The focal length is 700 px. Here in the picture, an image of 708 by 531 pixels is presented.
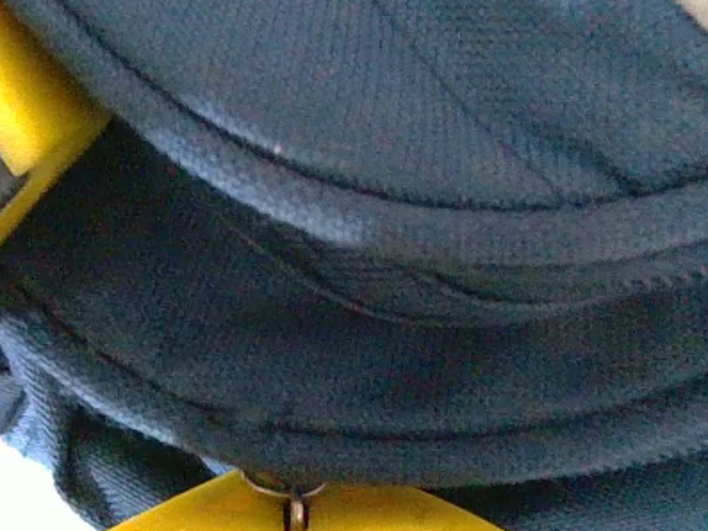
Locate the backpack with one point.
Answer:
(427,41)

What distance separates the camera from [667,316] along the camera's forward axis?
0.09 meters

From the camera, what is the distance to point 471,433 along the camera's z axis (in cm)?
9.3

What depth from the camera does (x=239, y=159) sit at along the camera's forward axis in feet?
0.26

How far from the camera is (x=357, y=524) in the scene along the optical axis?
0.07 metres

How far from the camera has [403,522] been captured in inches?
2.98

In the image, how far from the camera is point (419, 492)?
8.4cm

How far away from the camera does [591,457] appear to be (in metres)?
0.09
